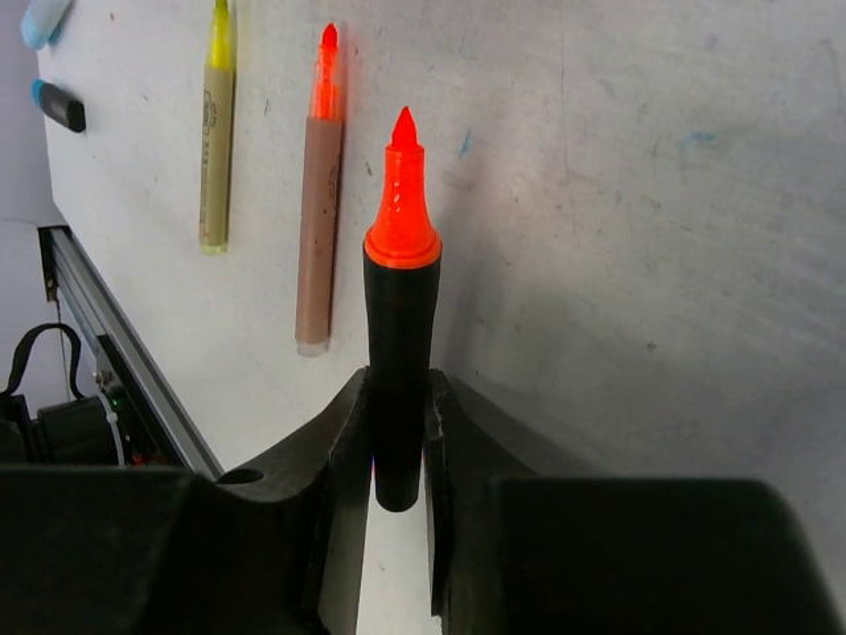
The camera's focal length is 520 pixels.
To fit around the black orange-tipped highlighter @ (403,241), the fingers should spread 0.6 inches.
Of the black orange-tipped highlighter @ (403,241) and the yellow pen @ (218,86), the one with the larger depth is the yellow pen.
